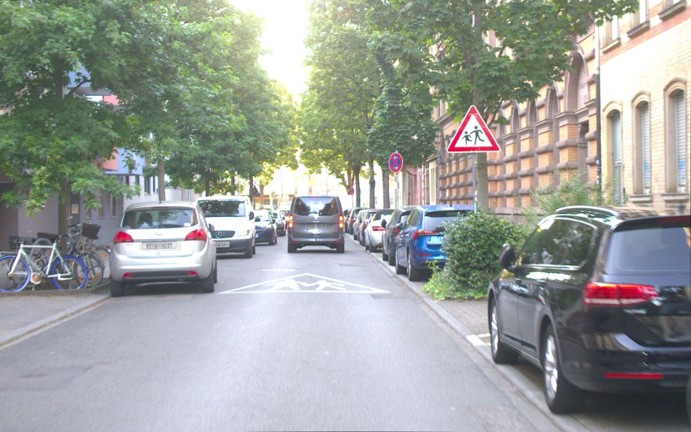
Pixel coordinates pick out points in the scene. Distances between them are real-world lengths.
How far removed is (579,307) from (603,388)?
0.57 meters

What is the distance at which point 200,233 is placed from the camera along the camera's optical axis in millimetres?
20984

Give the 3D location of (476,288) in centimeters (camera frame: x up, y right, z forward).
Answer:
(-116, 203, 1881)

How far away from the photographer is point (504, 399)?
990cm

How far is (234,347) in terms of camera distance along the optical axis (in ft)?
43.6

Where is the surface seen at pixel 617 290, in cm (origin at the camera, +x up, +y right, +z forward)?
(-50, 174, 786)

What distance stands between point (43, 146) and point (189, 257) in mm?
3115

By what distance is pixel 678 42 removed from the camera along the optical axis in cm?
2275

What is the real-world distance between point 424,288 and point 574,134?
452 inches

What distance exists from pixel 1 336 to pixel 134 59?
32.8 feet

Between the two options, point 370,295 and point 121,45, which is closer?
point 370,295

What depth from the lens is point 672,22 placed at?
2300 cm

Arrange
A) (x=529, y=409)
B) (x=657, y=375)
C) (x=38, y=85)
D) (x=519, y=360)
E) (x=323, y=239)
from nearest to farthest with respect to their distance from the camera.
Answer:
1. (x=657, y=375)
2. (x=529, y=409)
3. (x=519, y=360)
4. (x=38, y=85)
5. (x=323, y=239)

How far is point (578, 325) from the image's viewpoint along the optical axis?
307 inches

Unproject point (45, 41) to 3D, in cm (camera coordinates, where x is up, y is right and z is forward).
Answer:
(277, -490, 2025)

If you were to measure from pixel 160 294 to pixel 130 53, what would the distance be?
171 inches

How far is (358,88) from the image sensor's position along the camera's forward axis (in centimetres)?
5440

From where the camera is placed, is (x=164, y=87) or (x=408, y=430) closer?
(x=408, y=430)

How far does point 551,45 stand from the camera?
1889cm

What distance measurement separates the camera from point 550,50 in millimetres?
18991

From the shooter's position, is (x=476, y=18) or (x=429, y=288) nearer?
(x=476, y=18)

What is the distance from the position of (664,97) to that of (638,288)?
16823mm

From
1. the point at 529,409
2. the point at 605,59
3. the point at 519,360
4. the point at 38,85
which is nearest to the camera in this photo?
the point at 529,409
